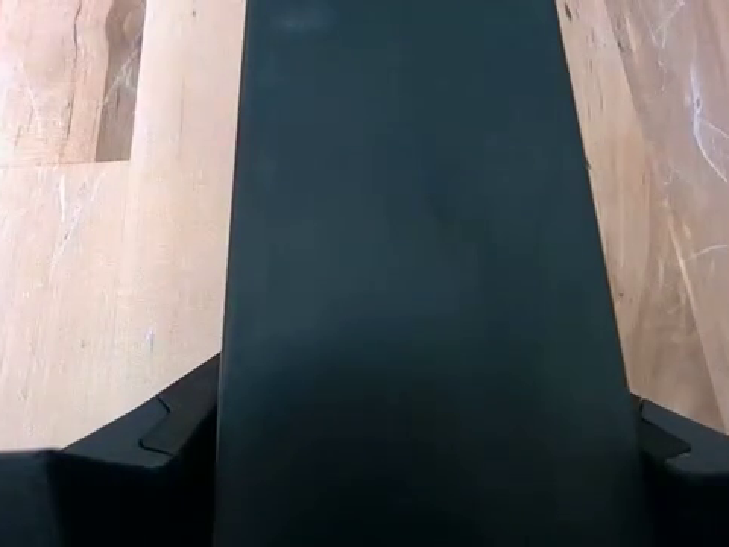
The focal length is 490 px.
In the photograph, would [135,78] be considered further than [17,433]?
Yes

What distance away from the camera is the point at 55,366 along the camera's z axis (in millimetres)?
106

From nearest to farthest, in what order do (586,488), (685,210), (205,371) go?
(586,488), (205,371), (685,210)

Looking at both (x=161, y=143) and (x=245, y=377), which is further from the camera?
(x=161, y=143)

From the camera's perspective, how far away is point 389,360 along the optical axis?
0.066 m

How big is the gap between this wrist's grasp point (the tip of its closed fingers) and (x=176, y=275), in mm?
53

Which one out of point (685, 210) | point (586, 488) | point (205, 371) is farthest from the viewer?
point (685, 210)

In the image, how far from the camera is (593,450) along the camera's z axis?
2.49 inches

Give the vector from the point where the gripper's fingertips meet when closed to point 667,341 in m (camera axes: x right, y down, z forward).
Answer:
(0.063, -0.005, 0.003)

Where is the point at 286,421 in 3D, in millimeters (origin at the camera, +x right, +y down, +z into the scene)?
(-10, 19, 63)

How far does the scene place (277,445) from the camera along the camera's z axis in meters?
0.062

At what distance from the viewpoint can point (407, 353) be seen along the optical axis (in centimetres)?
6.6

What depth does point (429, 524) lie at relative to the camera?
60mm

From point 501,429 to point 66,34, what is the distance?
15.0cm

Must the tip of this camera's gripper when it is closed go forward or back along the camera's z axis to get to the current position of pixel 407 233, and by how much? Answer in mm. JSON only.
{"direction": "back", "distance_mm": 38}

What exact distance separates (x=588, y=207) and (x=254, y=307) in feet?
0.169

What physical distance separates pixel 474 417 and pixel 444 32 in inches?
2.41

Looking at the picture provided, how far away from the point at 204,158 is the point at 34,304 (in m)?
0.053

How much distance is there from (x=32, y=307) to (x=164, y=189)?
0.135 ft

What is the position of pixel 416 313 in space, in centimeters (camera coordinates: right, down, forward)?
(0.7, 0.6, 6.8)

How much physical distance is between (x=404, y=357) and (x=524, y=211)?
0.028m

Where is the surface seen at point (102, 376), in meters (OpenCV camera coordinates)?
(-0.058, 0.023, 0.106)

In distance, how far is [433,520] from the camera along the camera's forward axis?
6.0 cm

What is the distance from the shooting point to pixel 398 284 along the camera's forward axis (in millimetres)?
69

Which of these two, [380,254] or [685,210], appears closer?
[380,254]

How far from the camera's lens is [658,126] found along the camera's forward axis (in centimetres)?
13.0

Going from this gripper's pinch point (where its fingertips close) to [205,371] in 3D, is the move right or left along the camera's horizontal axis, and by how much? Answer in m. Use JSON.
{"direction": "left", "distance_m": 0.033}
